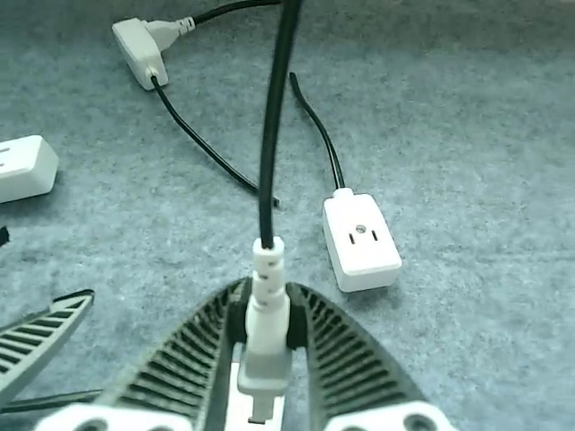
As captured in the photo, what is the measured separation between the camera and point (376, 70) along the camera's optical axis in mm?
321

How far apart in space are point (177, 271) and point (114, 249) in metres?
0.036

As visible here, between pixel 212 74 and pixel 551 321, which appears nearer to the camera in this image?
pixel 551 321

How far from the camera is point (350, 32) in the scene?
350 mm

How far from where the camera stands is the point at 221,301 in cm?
11.0

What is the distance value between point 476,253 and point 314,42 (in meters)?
0.217

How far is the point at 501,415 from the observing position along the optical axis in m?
0.177

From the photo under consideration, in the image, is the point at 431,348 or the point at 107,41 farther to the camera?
the point at 107,41

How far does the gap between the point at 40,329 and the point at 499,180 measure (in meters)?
0.255

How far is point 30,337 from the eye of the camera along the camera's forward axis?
13.2cm

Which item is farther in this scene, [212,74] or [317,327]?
[212,74]

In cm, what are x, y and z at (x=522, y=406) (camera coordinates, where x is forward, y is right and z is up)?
(18.0, 9.9, -8.4)

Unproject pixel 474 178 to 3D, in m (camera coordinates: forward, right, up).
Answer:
(0.259, 0.113, 0.024)

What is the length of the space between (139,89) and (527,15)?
0.365 meters

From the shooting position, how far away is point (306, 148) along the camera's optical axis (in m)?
0.264

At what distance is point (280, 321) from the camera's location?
0.107 metres

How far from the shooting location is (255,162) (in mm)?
253
